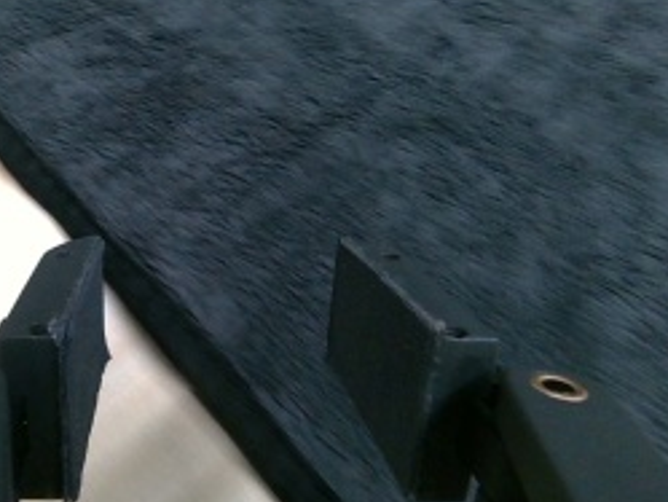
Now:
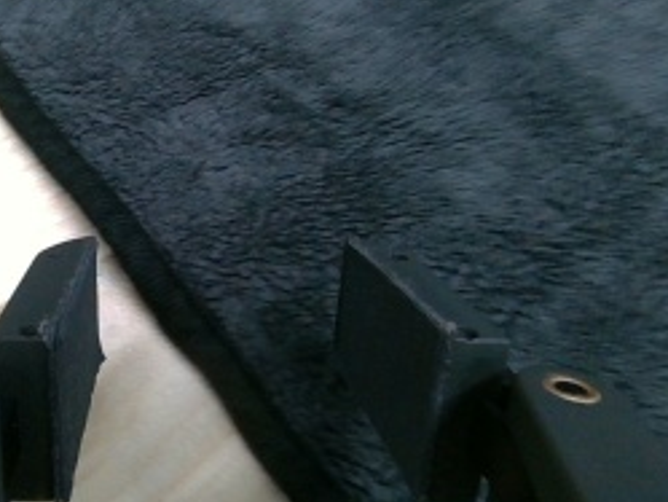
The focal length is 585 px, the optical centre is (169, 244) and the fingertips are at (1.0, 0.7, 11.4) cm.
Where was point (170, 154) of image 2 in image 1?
[30, 74]
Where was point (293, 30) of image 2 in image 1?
out of view
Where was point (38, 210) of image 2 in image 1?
out of view
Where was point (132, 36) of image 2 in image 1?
out of view
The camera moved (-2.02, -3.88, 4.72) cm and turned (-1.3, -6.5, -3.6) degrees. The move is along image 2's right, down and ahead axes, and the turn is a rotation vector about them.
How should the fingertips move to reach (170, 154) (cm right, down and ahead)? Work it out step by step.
In image 1: (30, 74)
Lens distortion: small
Without the rotation = (30, 74) rotated by (1.3, 6.5, 3.6) degrees = (109, 57)
Disparity in y = 57 - 154 = -97 px
Pixels from centre = 57 - 244 = -187 px
Depth = (focal length * move down - pixels from centre * move ahead) / disparity = (585 * (-3.88) - (-187) * 4.72) / (-97) = (-2269.8 - (-882.64)) / (-97) = -1387.16 / (-97) = 14.3 cm
Right of the camera = (x - centre x) * depth / focal length = (170 - 169) * 14.3 / 585 = 0.0 cm
Down from the camera = (y - centre y) * depth / focal length = (154 - 244) * 14.3 / 585 = -2.2 cm
Offset = (right, down, depth) - fingertips = (0.0, -2.2, 14.3) - (1.0, 0.7, 11.4) = (-1.0, -2.9, 2.9) cm
Would closing now pinch that exact spot? no
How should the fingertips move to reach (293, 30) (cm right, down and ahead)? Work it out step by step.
In image 1: out of view, so can't triangulate
Estimated depth ≈ 17.1 cm
Right of the camera = (x - centre x) * depth / focal length = (293 - 169) * 17.1 / 585 = 3.6 cm
Down from the camera = (y - centre y) * depth / focal length = (30 - 244) * 17.1 / 585 = -6.3 cm
Offset = (right, down, depth) - fingertips = (3.6, -6.3, 17.1) - (1.0, 0.7, 11.4) = (2.6, -7.0, 5.7) cm
Would closing now pinch that exact spot? no
